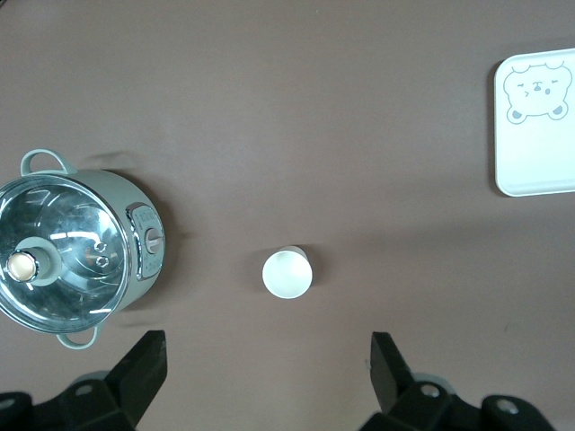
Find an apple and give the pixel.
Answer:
No apple visible
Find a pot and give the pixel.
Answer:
(72, 248)
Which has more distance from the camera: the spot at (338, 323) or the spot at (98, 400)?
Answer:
spot at (338, 323)
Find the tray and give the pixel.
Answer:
(539, 145)
